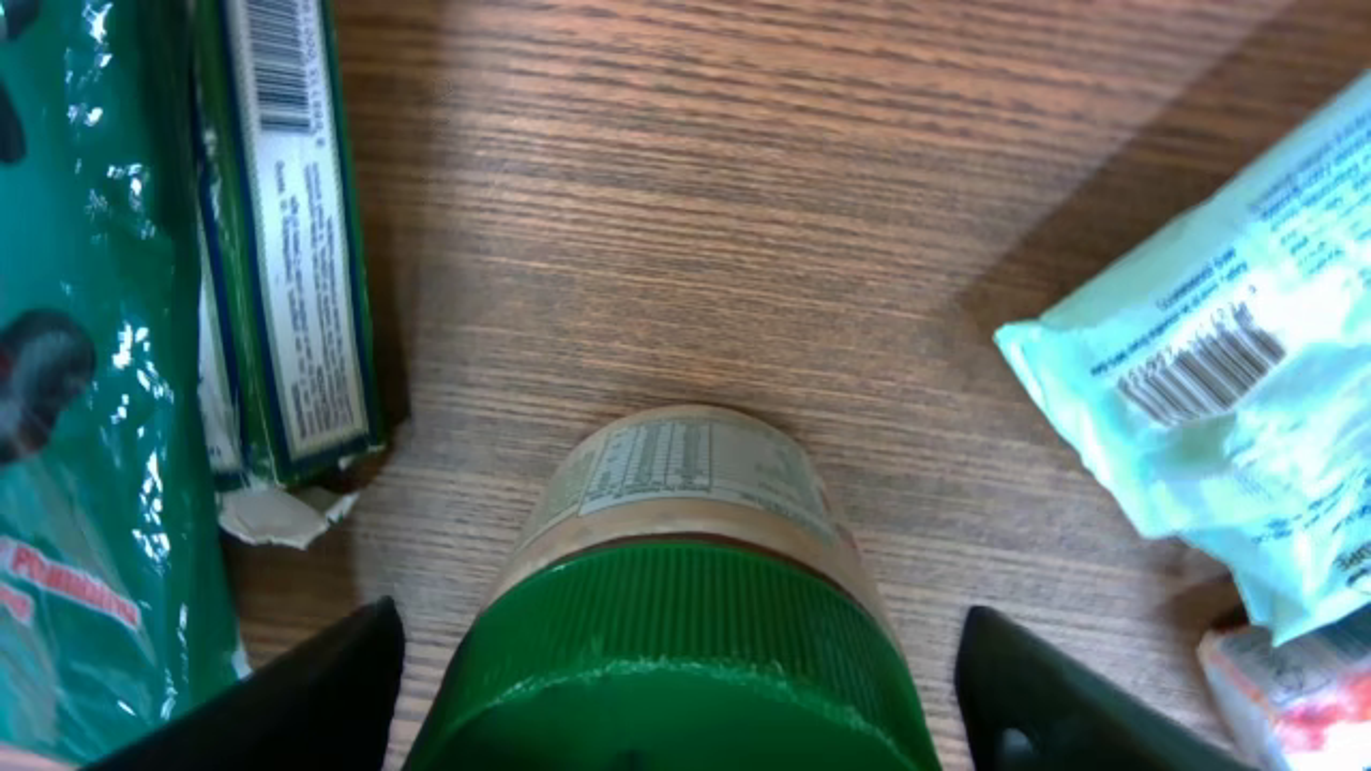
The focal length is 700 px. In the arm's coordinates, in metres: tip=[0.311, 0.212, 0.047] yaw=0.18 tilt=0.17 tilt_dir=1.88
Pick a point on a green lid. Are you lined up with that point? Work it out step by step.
Green lid: pixel (673, 654)
Spot straight below the gripper: (686, 476)
Offset right in the picture ≈ 0.000 m
Offset up in the picture ≈ 0.016 m (measured in the arm's xy plane; from this camera angle, the point appears below the landing spot)
Picture right, in the arm's axes = (cos(yaw), sin(yaw)) = (cos(0.18), sin(0.18)) = (0.984, 0.179)
Picture up, in the arm's axes = (-sin(yaw), cos(yaw)) = (-0.179, 0.984)
Move = offset right × picture right + offset up × picture up = 0.000 × (0.984, 0.179) + 0.016 × (-0.179, 0.984) = (-0.003, 0.016) m
Goal = tip + move = (0.311, 0.212) + (-0.003, 0.016) = (0.308, 0.228) m
Distance to move = √((-0.003)² + 0.016²) = 0.016 m
Lined up (within 0.02 m)? 0.016 < 0.02, so yes
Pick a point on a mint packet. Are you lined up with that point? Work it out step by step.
Mint packet: pixel (1192, 367)
Spot straight below the gripper: (686, 476)
Offset right in the picture ≈ 0.085 m
Offset up in the picture ≈ 0.030 m
Picture right, in the arm's axes = (cos(yaw), sin(yaw)) = (cos(0.18), sin(0.18)) = (0.984, 0.179)
Picture up, in the arm's axes = (-sin(yaw), cos(yaw)) = (-0.179, 0.984)
Move = offset right × picture right + offset up × picture up = 0.085 × (0.984, 0.179) + 0.030 × (-0.179, 0.984) = (0.078, 0.045) m
Goal = tip + move = (0.311, 0.212) + (0.078, 0.045) = (0.389, 0.257) m
Distance to move = √(0.078² + 0.045²) = 0.090 m
Lined up (within 0.02 m)? 0.090 ≥ 0.02, so no
